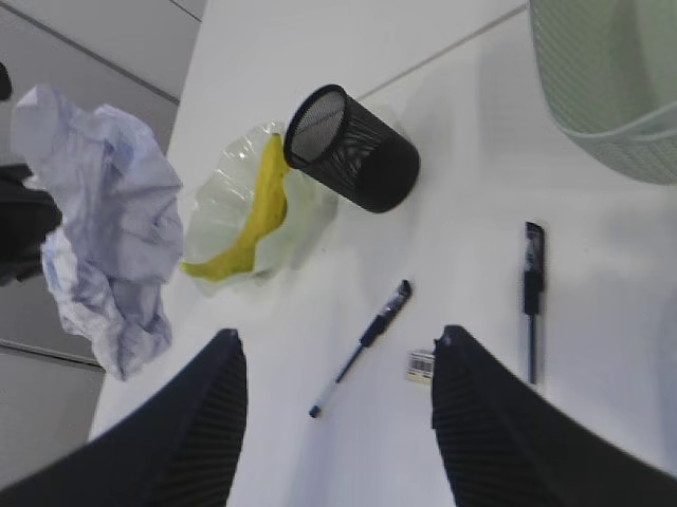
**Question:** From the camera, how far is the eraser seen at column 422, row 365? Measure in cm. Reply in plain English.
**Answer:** Seen from the camera, the eraser seen at column 422, row 365 lies at a depth of 40.6 cm.

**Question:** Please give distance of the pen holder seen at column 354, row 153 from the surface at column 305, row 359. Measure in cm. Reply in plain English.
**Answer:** Taking depth into account, the pen holder seen at column 354, row 153 and the surface at column 305, row 359 are 21.1 cm apart.

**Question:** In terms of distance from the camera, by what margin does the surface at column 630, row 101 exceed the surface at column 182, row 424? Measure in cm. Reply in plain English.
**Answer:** Seen from the camera, the surface at column 630, row 101 lies further off than the surface at column 182, row 424 by about 26.4 cm.

